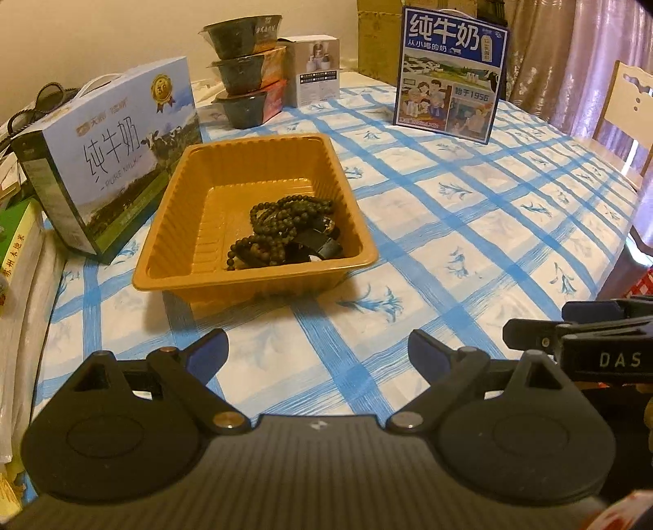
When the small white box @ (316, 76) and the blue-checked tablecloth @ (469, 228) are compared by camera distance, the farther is the small white box.
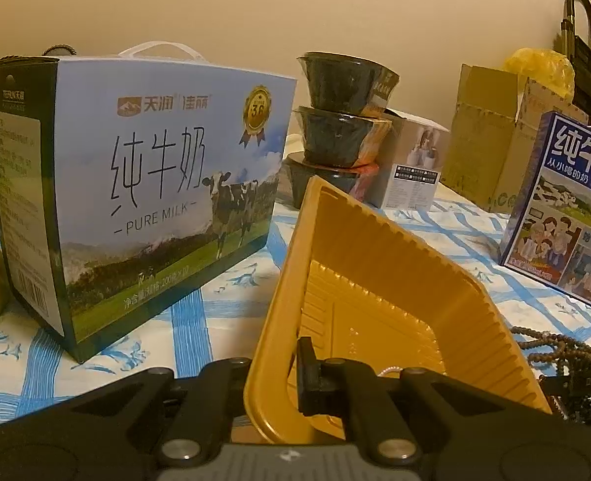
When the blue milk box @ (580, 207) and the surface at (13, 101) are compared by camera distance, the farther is the blue milk box @ (580, 207).
